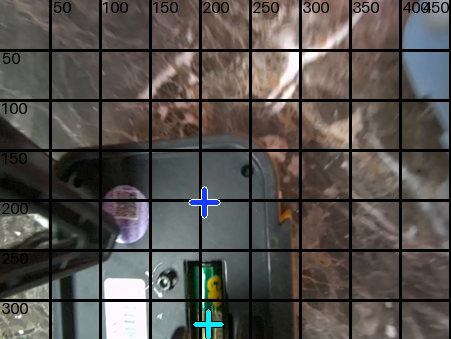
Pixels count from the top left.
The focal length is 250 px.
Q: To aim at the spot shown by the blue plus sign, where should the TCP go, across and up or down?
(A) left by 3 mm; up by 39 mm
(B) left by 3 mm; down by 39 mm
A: A
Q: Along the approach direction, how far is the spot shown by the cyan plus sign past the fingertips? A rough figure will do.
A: 6 mm
